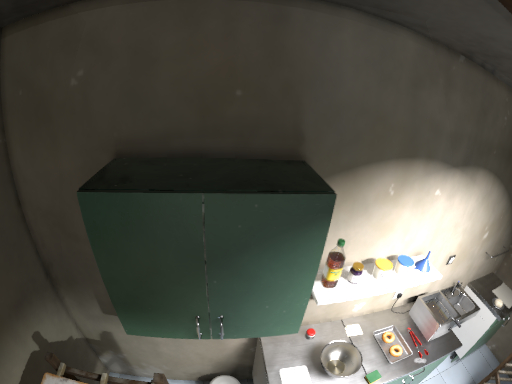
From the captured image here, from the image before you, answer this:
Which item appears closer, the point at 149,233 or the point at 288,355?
the point at 149,233

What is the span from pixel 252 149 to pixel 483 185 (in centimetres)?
169.0

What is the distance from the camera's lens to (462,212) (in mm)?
1350

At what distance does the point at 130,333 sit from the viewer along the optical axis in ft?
2.990

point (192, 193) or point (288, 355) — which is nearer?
point (192, 193)

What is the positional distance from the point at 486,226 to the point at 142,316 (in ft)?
8.295

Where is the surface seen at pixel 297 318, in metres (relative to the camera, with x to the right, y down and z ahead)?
(0.179, 0.544, 0.977)

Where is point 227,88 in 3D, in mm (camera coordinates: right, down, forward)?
(-106, -384, 875)

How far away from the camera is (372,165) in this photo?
109.1 centimetres

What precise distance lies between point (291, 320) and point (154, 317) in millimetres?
575

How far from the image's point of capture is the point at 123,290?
796 mm

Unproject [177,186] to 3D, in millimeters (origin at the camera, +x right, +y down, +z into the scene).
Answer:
(-228, -16, 704)

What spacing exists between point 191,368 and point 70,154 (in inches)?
71.34

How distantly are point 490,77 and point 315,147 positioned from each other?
4.329 feet

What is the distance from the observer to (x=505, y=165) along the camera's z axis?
1.260 m

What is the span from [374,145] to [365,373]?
133.9 cm

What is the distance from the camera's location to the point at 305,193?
729mm

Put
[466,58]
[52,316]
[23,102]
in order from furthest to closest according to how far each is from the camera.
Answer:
[52,316] > [466,58] > [23,102]

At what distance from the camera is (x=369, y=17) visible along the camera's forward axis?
2.625 ft

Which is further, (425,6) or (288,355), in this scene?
(288,355)

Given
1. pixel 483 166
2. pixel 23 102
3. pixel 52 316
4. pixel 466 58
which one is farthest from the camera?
pixel 483 166

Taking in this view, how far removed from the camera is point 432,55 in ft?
2.909

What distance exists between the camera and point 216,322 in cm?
92.2
